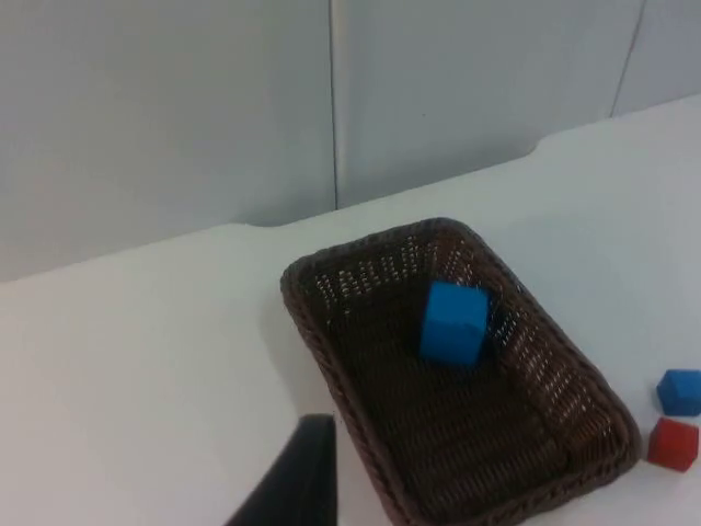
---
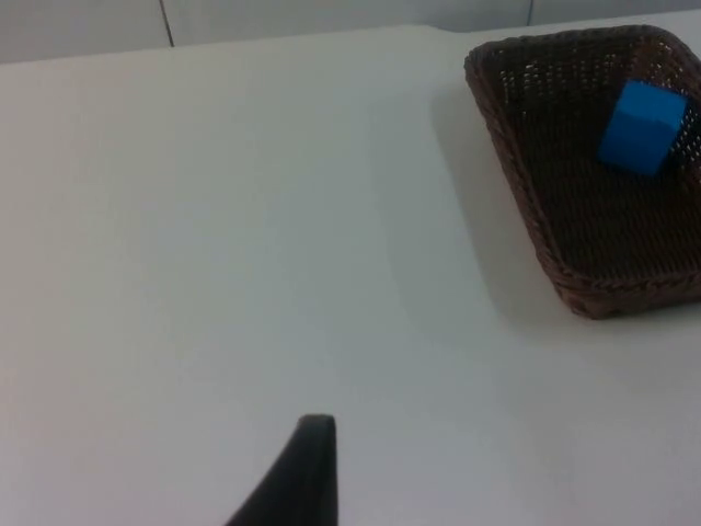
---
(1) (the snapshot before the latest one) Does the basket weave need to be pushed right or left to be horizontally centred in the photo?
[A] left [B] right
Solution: A
